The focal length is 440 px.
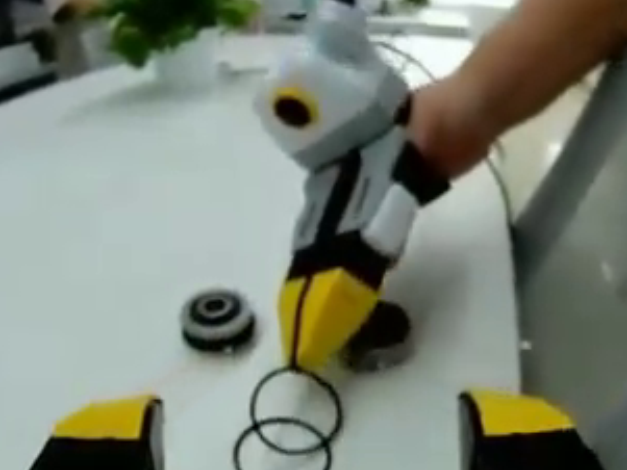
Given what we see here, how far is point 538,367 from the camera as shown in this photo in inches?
10.12

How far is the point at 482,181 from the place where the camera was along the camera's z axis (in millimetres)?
433

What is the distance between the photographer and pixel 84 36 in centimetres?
125.7

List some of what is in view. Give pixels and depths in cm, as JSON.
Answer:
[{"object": "metal wheel", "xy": [378, 335], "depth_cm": 22.7}, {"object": "potted plant", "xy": [173, 13], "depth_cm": 73.5}]

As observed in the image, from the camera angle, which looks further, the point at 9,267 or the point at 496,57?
the point at 9,267

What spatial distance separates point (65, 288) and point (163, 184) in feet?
0.610

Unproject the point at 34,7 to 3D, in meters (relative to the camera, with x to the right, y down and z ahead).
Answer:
(-1.763, -1.394, 2.099)

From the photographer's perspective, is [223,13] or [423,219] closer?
[423,219]

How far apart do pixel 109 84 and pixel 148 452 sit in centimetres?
114.4

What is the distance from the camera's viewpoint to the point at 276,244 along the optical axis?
1.115 feet

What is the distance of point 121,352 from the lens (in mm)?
237

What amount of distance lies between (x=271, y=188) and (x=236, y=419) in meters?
0.264

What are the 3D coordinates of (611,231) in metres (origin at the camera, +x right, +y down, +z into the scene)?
(0.200, 0.002, 0.249)

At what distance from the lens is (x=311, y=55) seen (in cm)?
22.4

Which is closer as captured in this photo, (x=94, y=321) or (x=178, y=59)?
(x=94, y=321)

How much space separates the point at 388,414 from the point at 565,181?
236 millimetres

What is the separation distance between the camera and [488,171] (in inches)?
17.95

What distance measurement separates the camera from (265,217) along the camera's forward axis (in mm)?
379
